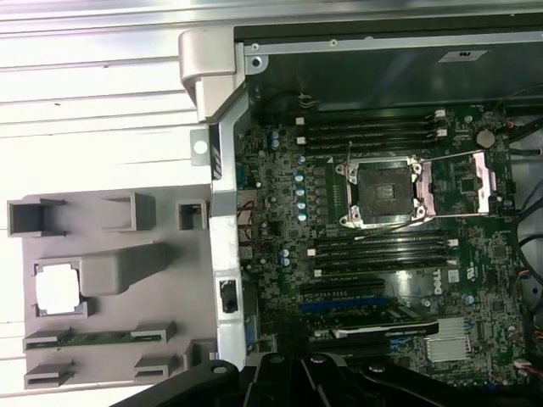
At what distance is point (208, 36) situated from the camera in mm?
210

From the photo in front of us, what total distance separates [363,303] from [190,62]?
0.278 meters

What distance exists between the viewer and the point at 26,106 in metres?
0.375

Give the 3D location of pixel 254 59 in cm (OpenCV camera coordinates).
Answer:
(-1.1, -9.5, 21.4)

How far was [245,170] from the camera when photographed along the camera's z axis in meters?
0.359

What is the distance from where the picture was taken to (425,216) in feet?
1.165

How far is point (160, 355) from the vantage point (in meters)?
0.361

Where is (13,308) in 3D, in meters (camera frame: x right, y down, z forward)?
(-0.285, 0.111, 0.366)

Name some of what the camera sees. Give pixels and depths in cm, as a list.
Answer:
- cpu (58, 287): 34.7 cm

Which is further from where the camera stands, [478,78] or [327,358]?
[478,78]

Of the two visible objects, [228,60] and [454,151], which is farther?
[454,151]

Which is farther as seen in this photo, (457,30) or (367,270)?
(367,270)

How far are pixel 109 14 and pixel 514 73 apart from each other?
42.3 cm

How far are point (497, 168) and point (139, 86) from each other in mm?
410

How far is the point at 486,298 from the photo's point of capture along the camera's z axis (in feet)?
1.178

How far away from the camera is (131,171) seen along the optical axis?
0.374 m

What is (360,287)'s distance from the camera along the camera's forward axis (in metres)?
0.355

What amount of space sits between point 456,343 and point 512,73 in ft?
0.885
